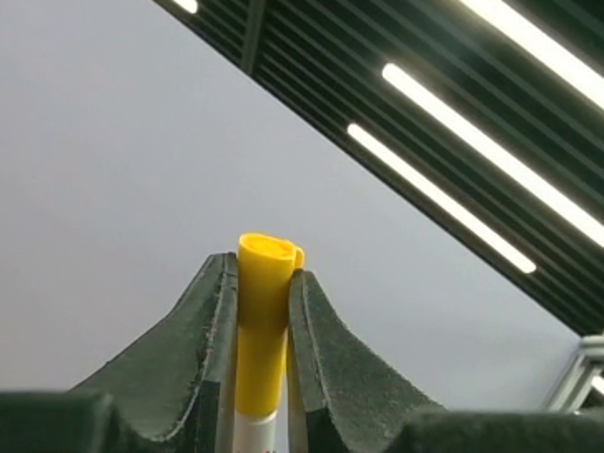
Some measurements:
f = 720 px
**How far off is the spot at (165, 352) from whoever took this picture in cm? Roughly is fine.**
approx. 10 cm

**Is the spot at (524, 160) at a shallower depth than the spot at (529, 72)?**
no

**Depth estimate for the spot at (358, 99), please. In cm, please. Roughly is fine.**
approx. 308 cm

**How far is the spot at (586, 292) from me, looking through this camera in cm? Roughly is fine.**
approx. 306 cm

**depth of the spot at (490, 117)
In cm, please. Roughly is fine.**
approx. 254 cm

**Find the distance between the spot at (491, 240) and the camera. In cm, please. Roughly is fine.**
approx. 326 cm

